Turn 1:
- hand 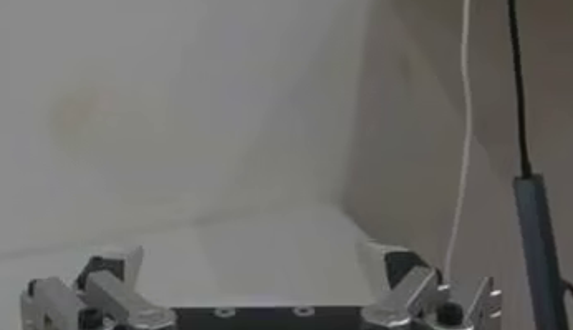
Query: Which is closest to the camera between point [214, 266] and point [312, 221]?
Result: point [214, 266]
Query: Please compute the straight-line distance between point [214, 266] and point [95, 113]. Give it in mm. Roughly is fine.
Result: 197 millimetres
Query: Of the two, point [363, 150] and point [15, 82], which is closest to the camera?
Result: point [15, 82]
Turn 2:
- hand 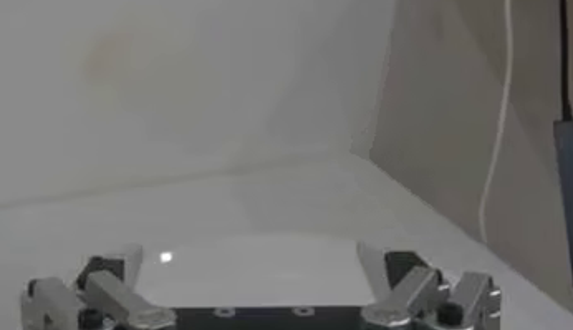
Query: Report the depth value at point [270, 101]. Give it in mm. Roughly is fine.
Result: 608 millimetres
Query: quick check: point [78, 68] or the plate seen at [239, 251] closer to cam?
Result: the plate seen at [239, 251]
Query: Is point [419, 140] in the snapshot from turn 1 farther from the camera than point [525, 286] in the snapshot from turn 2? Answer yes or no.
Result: yes
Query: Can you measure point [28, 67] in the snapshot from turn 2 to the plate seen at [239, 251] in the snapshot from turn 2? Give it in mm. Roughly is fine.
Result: 293 millimetres
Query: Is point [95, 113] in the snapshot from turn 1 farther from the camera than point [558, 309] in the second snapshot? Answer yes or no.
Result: yes
